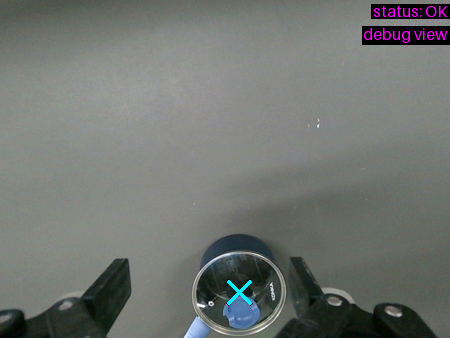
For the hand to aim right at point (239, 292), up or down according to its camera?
That's a move down.
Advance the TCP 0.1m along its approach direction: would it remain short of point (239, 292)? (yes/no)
Yes.
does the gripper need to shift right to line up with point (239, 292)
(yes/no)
Yes.
